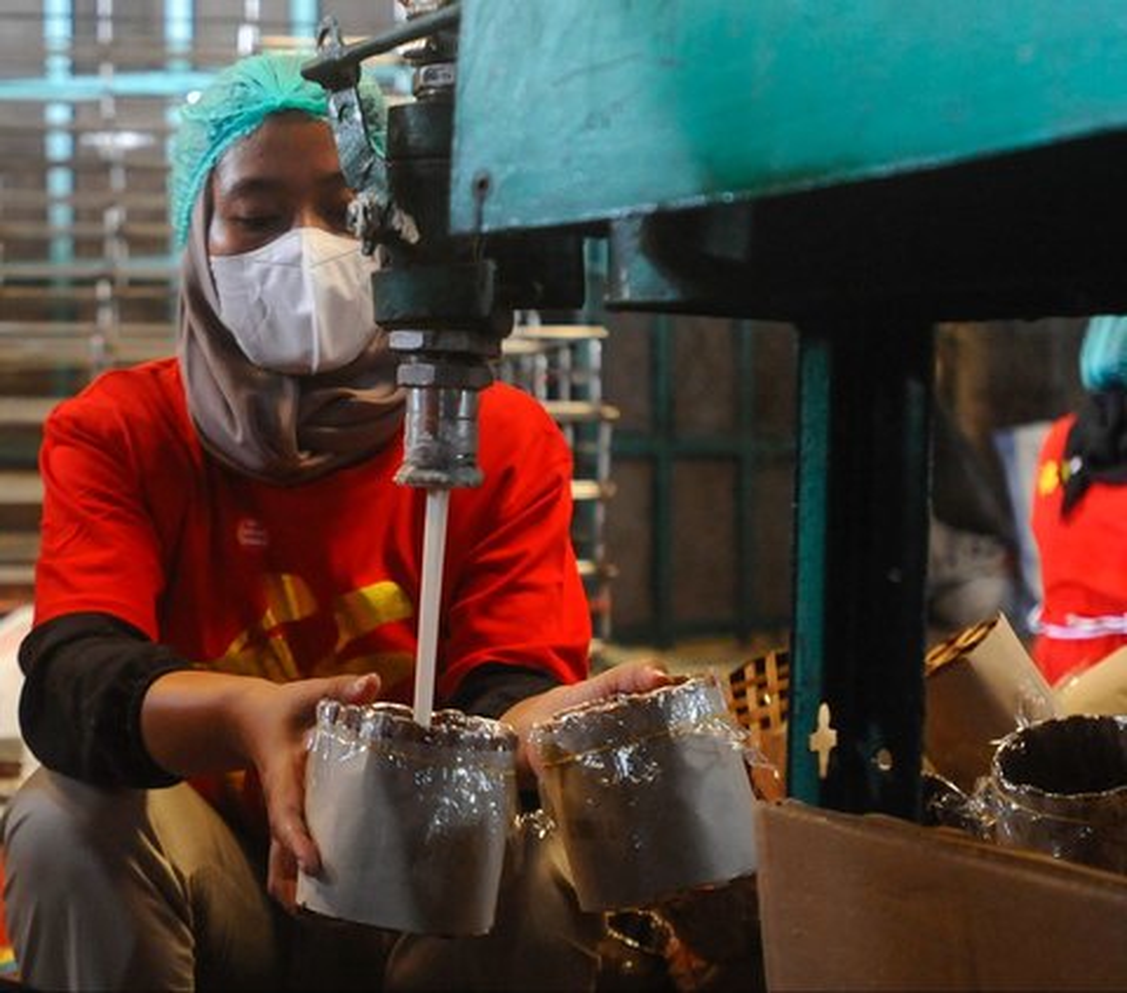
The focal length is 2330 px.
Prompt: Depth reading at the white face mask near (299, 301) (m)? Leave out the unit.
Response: 1.89

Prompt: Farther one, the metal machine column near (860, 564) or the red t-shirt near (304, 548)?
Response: red t-shirt

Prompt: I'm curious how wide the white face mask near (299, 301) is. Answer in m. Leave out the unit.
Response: 0.13

